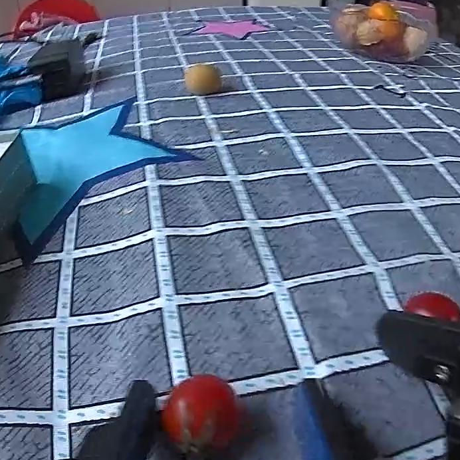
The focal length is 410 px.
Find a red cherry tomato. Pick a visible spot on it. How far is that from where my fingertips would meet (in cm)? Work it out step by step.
Where the fingertips would meet: pixel (223, 396), depth ≈ 13.1 cm
Red cherry tomato: pixel (201, 413), depth ≈ 10.2 cm
Forward = object depth - fingertip depth = 10.2 - 13.1 = -2.9 cm
Right of the fingertips ≈ -0.6 cm
Down from the fingertips ≈ -0.3 cm
Total distance = √(forward² + right² + down²) = √((-2.9)² + (-0.6)² + (-0.3)²) = 3.0 cm
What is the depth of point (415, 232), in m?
0.176
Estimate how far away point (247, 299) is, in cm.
15.3
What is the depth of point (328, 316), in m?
0.146
